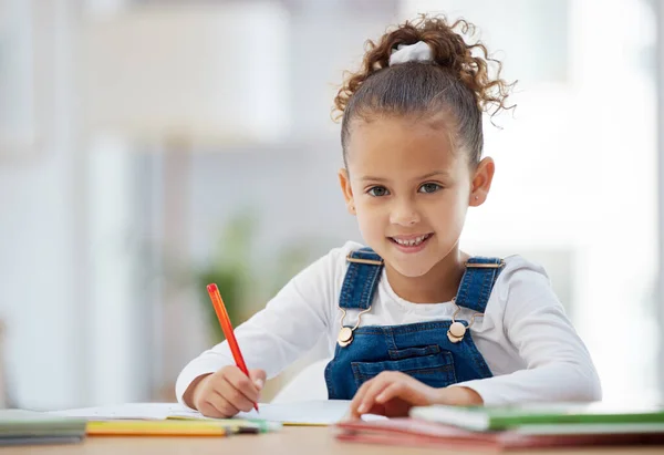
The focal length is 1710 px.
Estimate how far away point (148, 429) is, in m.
1.42
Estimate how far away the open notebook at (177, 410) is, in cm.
157.7
